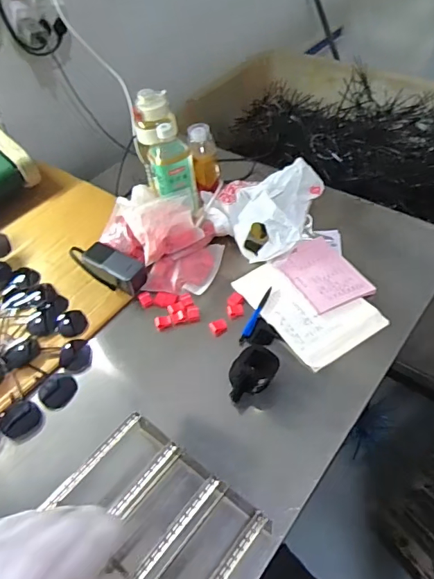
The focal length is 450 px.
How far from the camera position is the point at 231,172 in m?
1.119

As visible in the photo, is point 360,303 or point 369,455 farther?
point 369,455

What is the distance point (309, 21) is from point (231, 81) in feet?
1.864

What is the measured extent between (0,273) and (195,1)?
122.1 cm

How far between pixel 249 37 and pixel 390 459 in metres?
1.670

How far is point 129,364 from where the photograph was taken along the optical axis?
0.948 meters

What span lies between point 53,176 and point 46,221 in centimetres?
12.9

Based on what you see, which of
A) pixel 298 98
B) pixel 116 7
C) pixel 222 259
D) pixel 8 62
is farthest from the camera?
pixel 298 98

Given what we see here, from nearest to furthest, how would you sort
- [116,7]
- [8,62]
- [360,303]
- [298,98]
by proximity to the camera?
[360,303] → [8,62] → [116,7] → [298,98]

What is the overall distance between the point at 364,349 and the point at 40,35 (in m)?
1.261

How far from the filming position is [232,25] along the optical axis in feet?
5.823

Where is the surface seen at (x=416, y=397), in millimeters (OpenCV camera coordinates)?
(650, 352, 1484)

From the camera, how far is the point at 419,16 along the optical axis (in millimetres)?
2010

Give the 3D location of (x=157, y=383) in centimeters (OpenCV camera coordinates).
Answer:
(-13.6, 21.2, 102.8)

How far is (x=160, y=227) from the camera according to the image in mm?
901

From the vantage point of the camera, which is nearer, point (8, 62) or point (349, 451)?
point (8, 62)

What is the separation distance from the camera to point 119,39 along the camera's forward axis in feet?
4.633

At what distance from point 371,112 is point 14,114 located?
43.92 inches

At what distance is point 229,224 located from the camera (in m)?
0.925

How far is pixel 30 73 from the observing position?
115.9 centimetres

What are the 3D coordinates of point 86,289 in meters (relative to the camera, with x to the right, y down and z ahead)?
(-0.258, -0.001, 0.900)

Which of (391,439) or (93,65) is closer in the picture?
(93,65)

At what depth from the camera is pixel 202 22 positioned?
1681 mm
